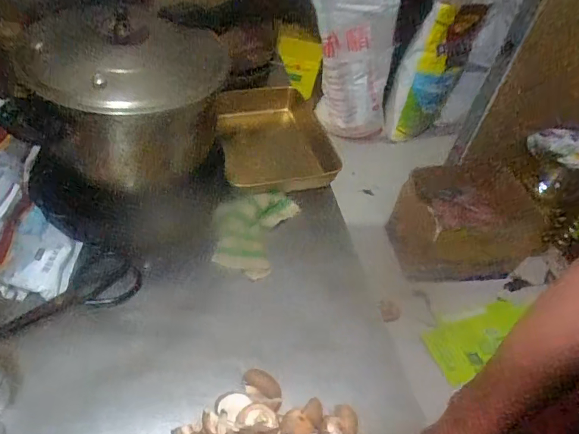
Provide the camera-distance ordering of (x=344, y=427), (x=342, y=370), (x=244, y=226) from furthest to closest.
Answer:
(x=244, y=226) > (x=342, y=370) > (x=344, y=427)

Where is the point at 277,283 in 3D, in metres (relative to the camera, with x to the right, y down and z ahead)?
(-0.023, 0.118, 0.788)

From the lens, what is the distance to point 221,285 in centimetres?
76.4

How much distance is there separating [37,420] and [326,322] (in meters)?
0.442

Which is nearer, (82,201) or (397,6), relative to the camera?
(82,201)

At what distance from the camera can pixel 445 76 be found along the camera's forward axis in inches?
93.89

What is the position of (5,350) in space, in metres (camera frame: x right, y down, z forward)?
(-0.411, 0.193, 0.613)

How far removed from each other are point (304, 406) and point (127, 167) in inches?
17.46

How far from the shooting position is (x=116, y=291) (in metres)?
0.714

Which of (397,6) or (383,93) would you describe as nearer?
(397,6)

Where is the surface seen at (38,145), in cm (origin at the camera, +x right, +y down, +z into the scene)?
(-36.9, -10.5, 63.5)

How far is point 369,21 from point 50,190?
1791mm

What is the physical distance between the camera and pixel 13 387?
1.878 ft

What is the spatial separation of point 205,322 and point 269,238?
212mm

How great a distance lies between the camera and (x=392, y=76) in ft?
7.817

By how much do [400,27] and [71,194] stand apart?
2009 millimetres

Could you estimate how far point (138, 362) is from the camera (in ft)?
2.129

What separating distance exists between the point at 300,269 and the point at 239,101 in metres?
0.498

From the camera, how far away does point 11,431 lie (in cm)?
53.9

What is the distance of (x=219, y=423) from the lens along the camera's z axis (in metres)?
0.550

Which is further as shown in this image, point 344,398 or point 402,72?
point 402,72

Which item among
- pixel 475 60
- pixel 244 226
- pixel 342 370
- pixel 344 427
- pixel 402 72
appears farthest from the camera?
pixel 475 60

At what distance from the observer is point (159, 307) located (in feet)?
2.342
